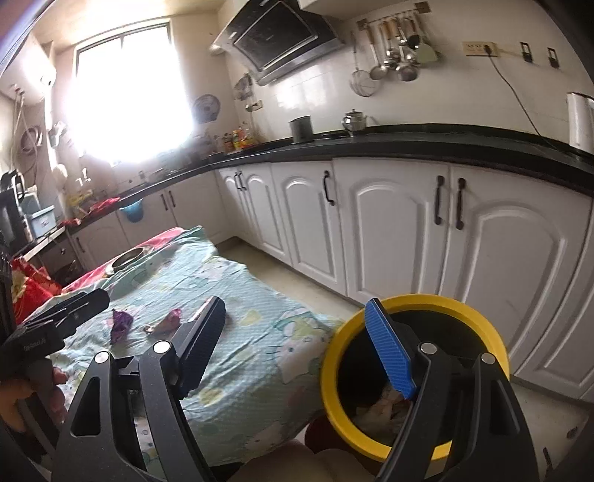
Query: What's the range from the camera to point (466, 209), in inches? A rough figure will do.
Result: approximately 17 in
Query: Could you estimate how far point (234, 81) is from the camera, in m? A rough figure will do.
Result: approximately 1.88 m
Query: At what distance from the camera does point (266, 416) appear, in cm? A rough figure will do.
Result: approximately 21 cm
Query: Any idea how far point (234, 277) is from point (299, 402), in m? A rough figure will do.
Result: approximately 0.26 m
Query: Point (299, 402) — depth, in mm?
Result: approximately 242 mm
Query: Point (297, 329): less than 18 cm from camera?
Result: no
